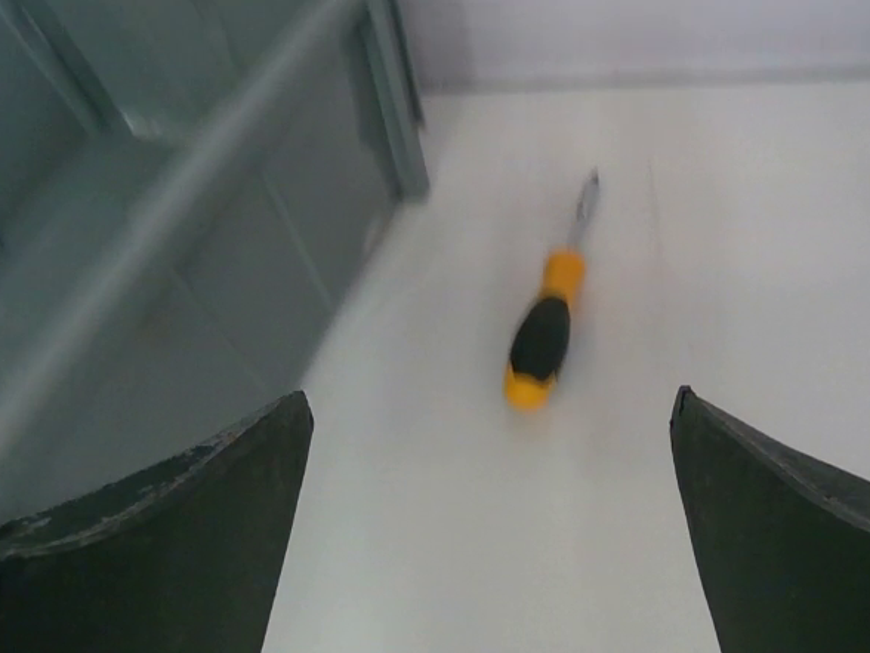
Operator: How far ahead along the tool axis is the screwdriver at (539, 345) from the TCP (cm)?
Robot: Approx. 13 centimetres.
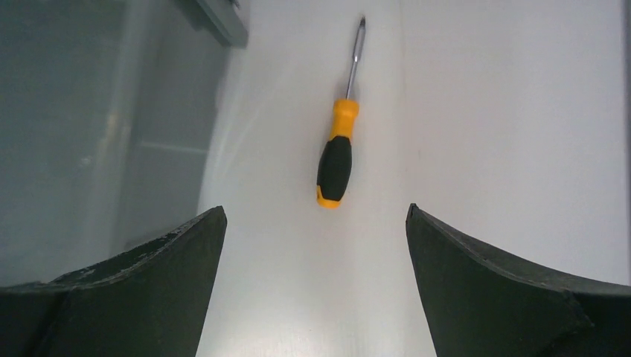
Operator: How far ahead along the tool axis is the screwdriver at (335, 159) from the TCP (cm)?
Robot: Approx. 13 centimetres.
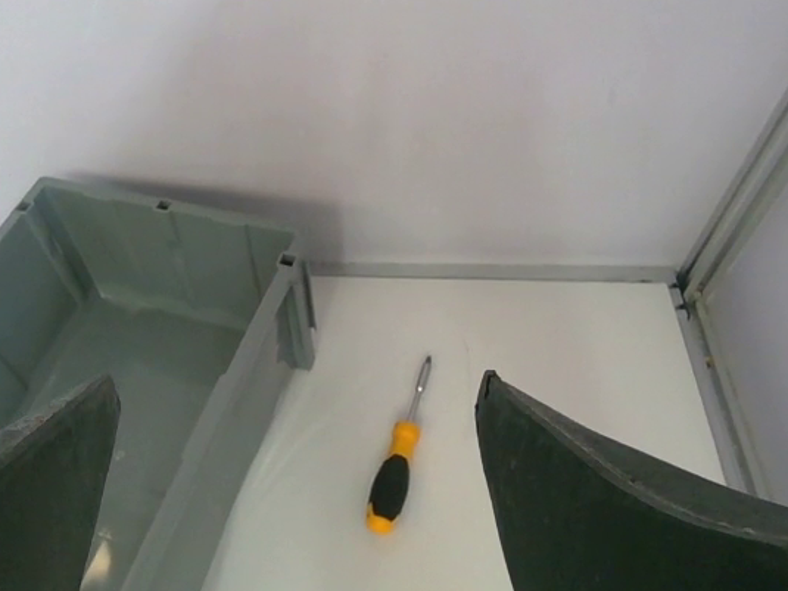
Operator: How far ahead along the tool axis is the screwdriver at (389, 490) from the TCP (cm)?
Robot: Approx. 15 centimetres.
